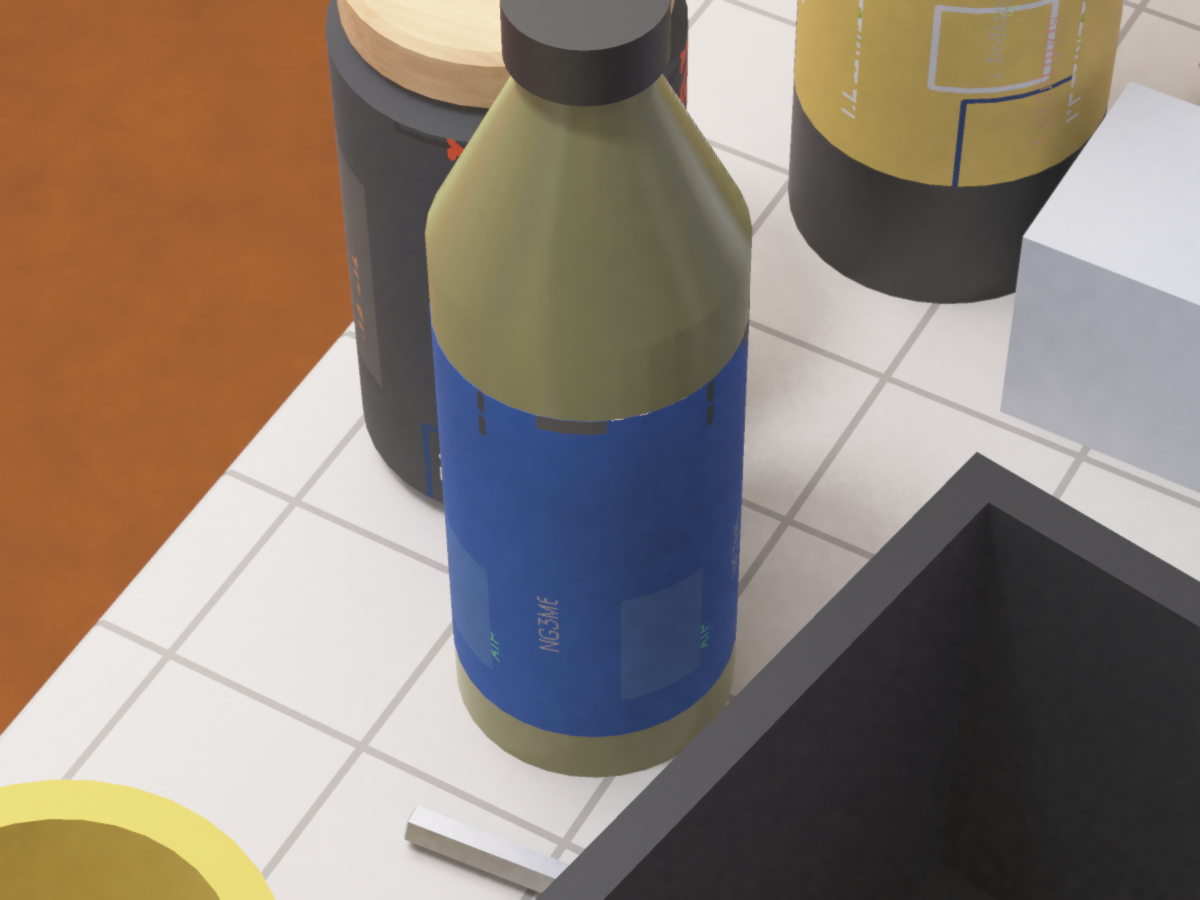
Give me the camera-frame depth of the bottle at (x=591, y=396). Roughly 0.58 m
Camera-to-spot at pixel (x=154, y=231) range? Roughly 2.02 m
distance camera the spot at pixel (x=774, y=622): Roughly 0.70 m
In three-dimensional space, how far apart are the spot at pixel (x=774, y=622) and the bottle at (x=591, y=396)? Roughly 0.14 m
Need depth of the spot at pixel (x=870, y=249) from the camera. Roughly 0.76 m
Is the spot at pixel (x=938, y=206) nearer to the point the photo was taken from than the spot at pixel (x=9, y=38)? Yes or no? Yes
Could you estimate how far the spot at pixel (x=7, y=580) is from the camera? Roughly 1.83 m
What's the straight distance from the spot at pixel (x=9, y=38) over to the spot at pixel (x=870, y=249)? Roughly 1.48 m
